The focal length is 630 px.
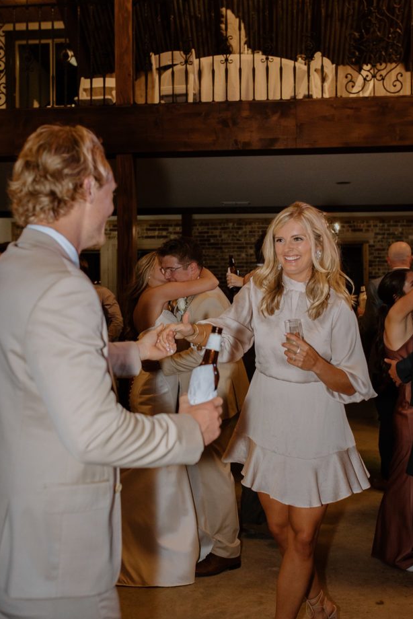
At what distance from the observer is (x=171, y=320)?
327 cm

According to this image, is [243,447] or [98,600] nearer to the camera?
[98,600]

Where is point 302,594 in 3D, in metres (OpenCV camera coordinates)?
(0.36, 1.06, 2.31)

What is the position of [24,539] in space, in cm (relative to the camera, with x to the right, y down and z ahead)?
(-36, 45, 123)

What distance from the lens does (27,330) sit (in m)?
1.18

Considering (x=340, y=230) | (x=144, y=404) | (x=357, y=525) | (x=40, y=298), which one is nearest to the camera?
(x=40, y=298)

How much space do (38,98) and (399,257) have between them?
31.5 feet

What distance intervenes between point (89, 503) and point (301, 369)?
3.78ft

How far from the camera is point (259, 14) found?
10.3m

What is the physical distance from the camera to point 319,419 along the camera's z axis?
7.59ft

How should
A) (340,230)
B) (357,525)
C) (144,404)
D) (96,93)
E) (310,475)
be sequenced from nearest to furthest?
(310,475), (144,404), (357,525), (96,93), (340,230)

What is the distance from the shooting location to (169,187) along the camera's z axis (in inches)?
360

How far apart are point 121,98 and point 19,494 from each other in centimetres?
598

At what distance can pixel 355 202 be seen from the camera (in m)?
10.6

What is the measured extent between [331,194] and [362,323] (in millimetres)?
4326

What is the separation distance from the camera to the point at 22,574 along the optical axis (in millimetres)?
1231

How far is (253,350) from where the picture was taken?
234 inches

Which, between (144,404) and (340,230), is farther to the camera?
(340,230)

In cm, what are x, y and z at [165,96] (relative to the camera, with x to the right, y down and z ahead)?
(-46, -237, 705)

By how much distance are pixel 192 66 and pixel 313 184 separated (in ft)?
8.19

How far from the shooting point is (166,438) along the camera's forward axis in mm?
1265

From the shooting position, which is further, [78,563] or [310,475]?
[310,475]

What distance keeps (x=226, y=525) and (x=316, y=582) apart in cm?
90
